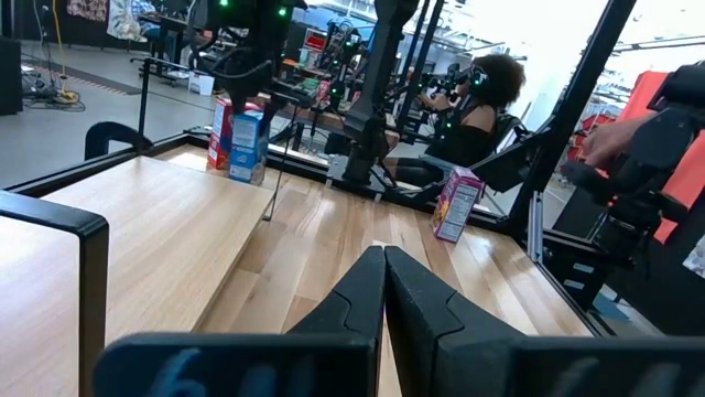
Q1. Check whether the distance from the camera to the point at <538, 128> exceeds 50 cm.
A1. Yes

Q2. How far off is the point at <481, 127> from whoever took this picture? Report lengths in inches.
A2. It's about 69.1 in away.

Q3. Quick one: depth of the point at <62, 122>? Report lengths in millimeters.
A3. Approximately 2915 mm.

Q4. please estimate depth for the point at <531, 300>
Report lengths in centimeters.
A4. Roughly 53.1 cm.

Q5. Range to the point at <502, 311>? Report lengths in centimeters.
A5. About 48.1 cm.

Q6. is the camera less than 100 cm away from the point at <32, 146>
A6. No

